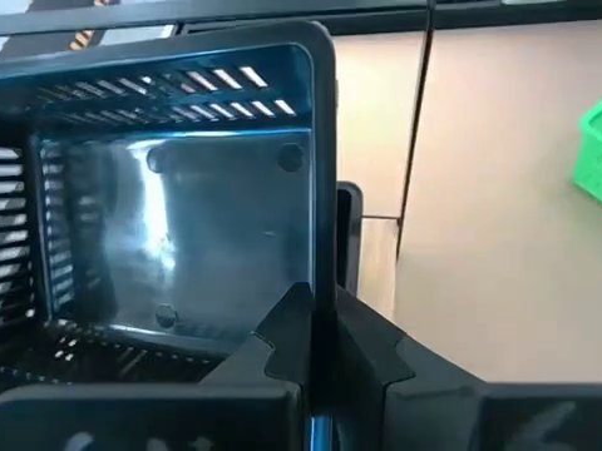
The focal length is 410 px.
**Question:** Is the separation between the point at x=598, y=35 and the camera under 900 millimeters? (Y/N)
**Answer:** Y

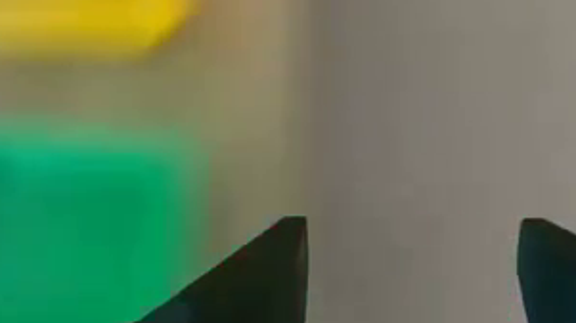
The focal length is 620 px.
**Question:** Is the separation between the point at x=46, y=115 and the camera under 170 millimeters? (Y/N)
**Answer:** N

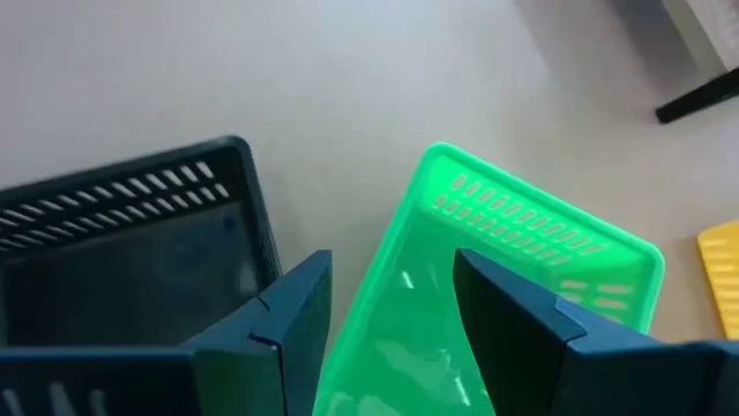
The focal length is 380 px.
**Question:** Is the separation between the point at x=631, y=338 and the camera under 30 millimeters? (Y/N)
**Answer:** N

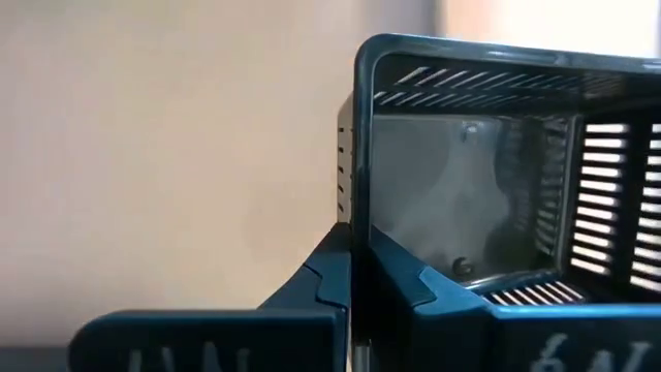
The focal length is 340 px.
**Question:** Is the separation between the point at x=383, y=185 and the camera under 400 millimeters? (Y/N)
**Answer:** Y

